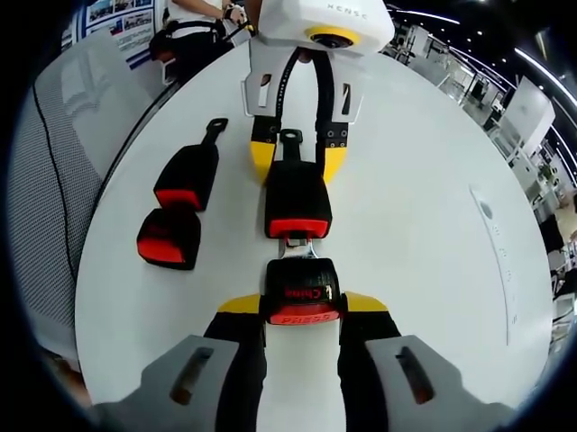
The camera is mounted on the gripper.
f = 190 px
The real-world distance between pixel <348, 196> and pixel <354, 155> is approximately 7.1 centimeters.
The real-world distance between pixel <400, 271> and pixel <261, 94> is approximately 19.5 centimeters.
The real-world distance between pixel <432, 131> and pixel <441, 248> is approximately 29.6 centimeters.
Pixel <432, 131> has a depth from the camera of 31.1 centimeters.
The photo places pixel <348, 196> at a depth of 19.1 centimeters.
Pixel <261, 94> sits 12.6 centimeters from the camera.
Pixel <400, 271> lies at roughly 15.4 centimeters from the camera.
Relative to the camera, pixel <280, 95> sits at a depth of 12.8 centimeters.
